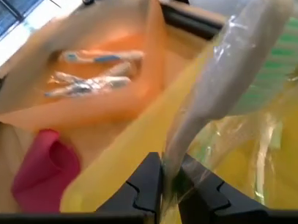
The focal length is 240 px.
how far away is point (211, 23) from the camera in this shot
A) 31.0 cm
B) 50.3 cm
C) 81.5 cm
A
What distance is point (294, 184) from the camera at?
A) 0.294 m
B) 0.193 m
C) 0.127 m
B
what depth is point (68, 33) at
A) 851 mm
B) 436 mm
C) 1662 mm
B
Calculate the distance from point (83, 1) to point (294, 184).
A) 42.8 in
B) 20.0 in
B
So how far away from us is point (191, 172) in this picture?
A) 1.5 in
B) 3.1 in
B
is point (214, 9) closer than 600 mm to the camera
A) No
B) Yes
B
